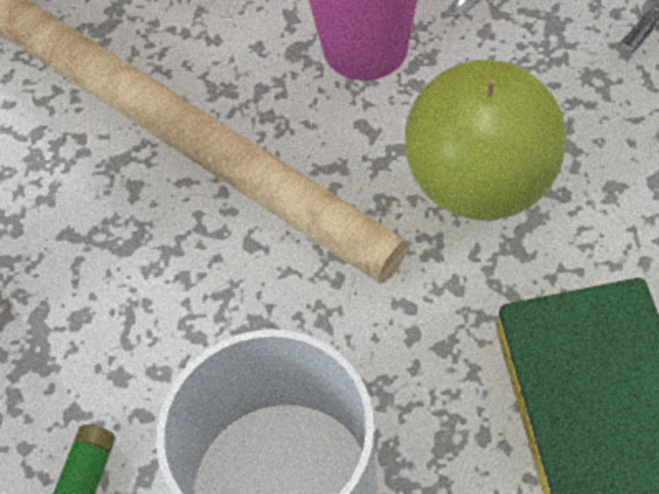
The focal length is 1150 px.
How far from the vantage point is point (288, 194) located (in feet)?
1.869

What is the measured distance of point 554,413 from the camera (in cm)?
50.5

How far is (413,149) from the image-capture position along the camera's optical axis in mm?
550

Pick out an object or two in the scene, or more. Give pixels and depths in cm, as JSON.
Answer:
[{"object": "sponge", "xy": [606, 413], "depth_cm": 50.4}]

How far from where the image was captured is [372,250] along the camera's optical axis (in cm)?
55.2

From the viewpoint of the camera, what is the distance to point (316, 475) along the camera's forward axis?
20.47 inches

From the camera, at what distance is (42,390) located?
1.812 ft

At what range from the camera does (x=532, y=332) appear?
1.723 feet

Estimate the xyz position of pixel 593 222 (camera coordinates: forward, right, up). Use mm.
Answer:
(580, 135, 13)

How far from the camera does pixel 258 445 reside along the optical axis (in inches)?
20.80
